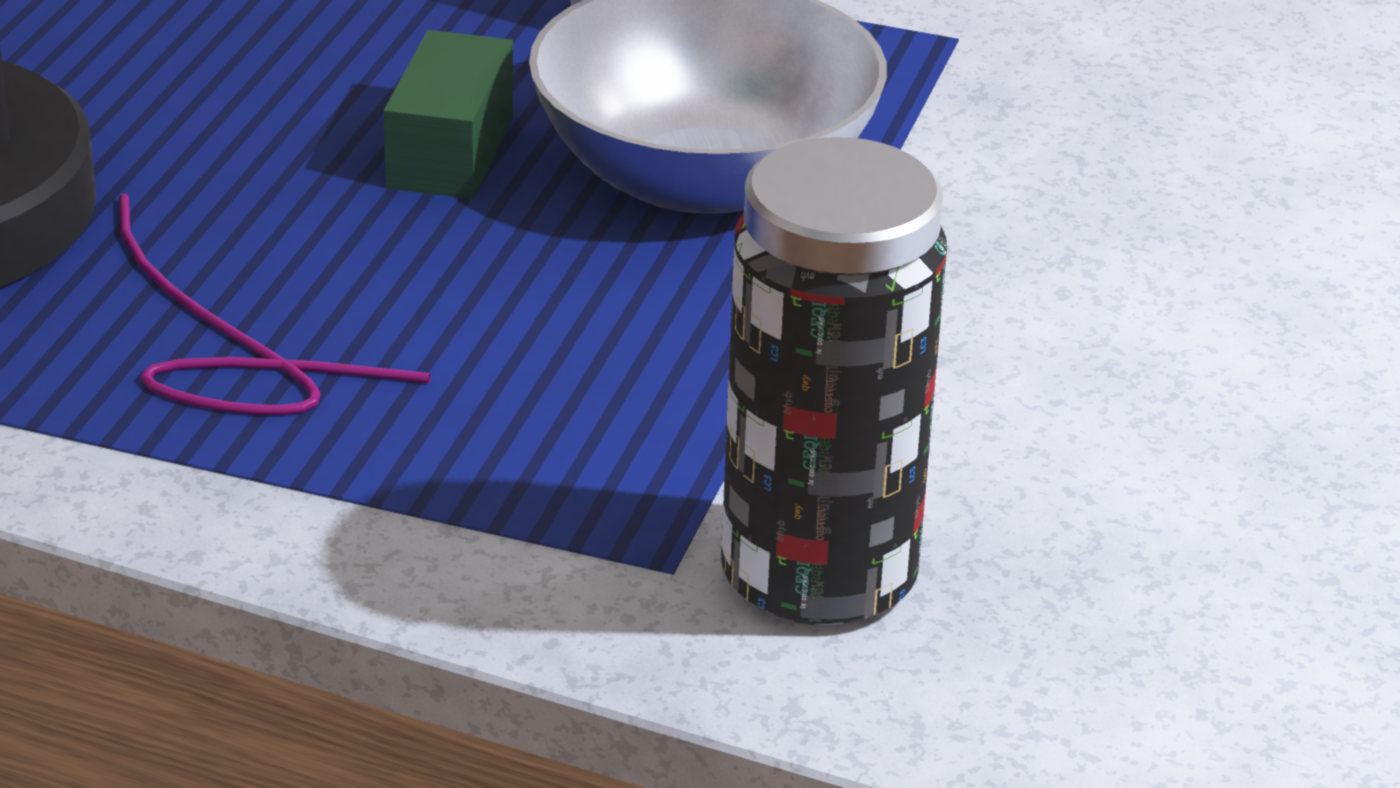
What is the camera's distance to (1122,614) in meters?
1.058

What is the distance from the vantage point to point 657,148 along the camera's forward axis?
3.925 feet

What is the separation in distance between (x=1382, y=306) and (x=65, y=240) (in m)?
0.503

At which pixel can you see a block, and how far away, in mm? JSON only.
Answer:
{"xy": [449, 114], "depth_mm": 1242}

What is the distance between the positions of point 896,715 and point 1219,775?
0.103 metres

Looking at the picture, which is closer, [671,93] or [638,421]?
[638,421]

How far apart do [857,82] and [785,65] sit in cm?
4.3

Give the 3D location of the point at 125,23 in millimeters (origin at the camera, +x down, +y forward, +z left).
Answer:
(-159, 1368, 247)

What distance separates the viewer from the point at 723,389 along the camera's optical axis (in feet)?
3.792

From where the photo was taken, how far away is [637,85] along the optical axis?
130.5cm

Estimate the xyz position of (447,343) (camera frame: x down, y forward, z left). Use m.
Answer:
(-0.019, 1.175, 0.093)

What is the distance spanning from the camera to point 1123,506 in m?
1.107

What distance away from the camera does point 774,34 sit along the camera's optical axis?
130.7cm

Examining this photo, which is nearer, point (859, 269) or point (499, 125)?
point (859, 269)

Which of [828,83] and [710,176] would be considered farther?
[828,83]

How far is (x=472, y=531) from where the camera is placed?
108.5cm

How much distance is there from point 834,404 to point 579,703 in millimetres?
127

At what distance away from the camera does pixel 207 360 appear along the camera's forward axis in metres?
1.155
